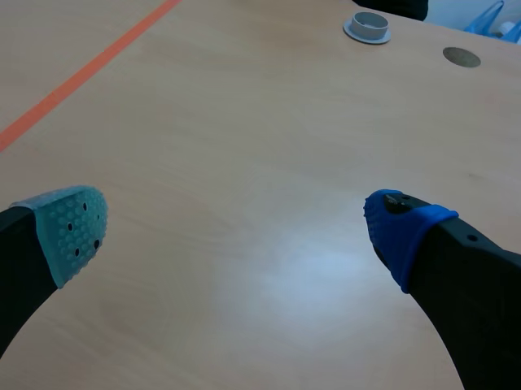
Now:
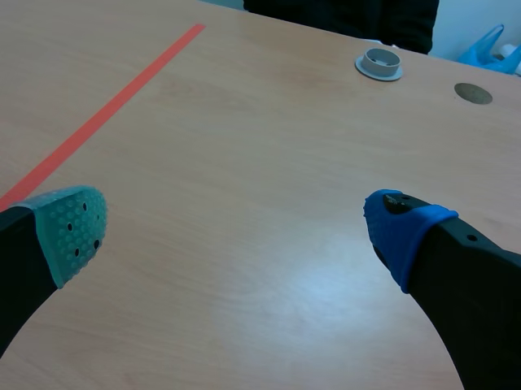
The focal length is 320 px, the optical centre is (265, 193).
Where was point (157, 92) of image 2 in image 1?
[143, 52]
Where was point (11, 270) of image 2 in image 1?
on the gripper
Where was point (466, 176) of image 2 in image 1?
[450, 132]
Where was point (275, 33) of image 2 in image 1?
out of view
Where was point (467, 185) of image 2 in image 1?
[450, 140]
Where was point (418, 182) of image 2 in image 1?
[400, 136]
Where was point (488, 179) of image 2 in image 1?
[471, 135]
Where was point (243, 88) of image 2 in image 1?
[229, 50]
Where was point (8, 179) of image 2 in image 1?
out of view
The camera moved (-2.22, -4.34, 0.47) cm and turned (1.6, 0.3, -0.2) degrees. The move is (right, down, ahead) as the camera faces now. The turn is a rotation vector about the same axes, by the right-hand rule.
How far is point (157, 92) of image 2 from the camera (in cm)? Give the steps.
Same point in image 1: (143, 52)
Lens distortion: small
Corrected for the turn = (143, 52) rotated by (-1.6, -0.3, 0.2) degrees = (143, 62)
Parallax in y = 62 - 92 = -30 px
Pixels from centre = 62 - 193 = -131 px
Depth = (focal length · move down - pixels from centre · move ahead) / parallax = (320 · (-4.34) - (-131) · 0.47) / (-30) = (-1388.8 - (-61.57)) / (-30) = -1327.23 / (-30) = 44.2 cm
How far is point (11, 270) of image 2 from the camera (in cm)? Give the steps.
Same point in image 1: it moves with the camera, so can't triangulate
Depth ≈ 7.7 cm
